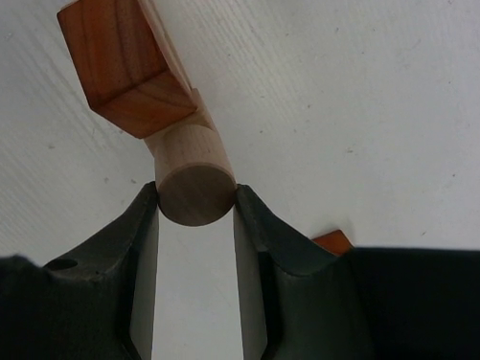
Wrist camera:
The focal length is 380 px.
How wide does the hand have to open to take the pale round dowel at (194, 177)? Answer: 1.0 in
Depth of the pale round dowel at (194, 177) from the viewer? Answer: 5.2 in
